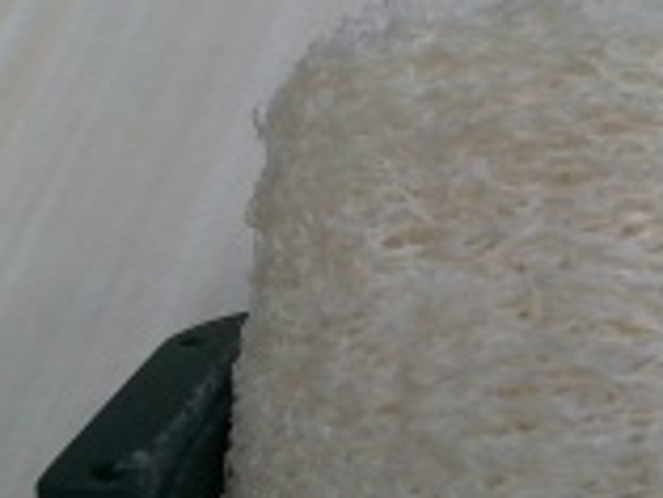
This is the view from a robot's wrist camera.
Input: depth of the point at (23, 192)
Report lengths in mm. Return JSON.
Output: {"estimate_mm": 145}
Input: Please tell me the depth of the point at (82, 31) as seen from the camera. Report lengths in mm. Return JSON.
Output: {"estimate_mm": 156}
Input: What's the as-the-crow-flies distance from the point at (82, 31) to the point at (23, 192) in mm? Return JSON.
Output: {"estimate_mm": 29}
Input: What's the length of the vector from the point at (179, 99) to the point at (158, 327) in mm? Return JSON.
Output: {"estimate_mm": 37}
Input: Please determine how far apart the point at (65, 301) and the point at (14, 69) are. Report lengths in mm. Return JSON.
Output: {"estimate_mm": 41}
